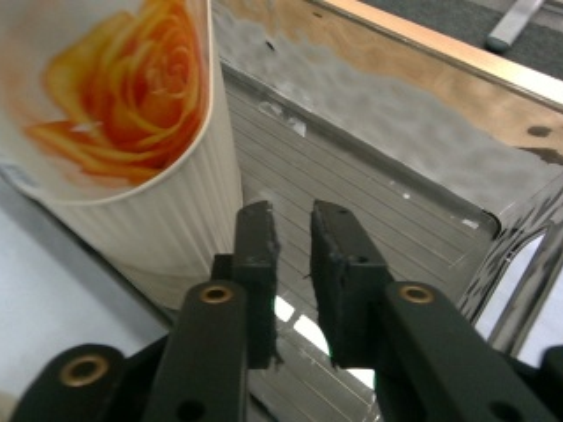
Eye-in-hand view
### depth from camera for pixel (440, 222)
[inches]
8.3 inches

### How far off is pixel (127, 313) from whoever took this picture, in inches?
7.4 inches

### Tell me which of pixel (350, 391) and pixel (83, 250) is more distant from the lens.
pixel (83, 250)

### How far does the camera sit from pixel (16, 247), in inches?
8.1 inches

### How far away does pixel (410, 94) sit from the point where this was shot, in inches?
7.4 inches

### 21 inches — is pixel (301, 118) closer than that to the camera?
yes

